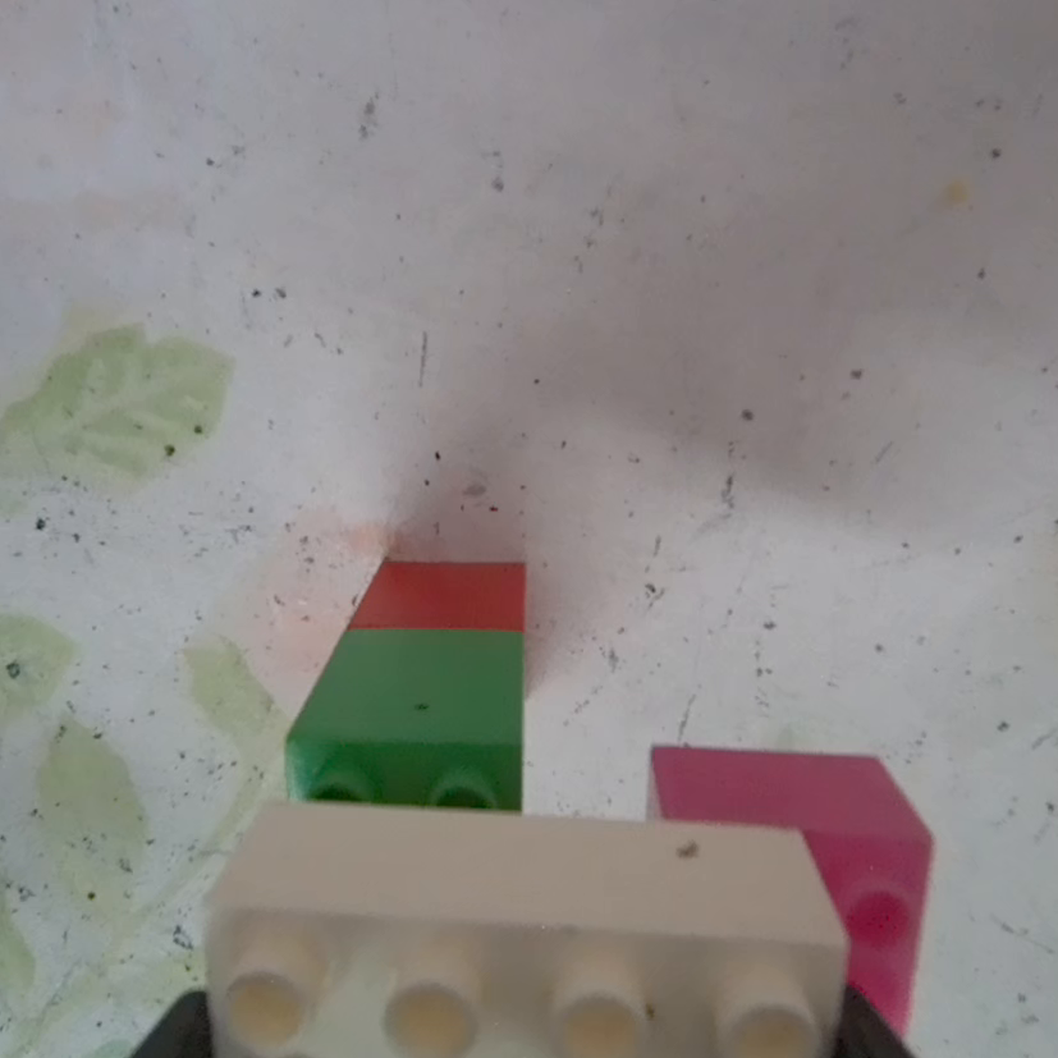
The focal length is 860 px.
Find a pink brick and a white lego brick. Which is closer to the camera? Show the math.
Pink brick: at (862, 882), depth ~ 10.8 cm
White lego brick: at (521, 1004), depth ~ 8.1 cm
Comparison: 8.1 < 10.8
Answer: white lego brick
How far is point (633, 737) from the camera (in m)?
0.199
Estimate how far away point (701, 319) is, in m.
0.176
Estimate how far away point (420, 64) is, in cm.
16.5
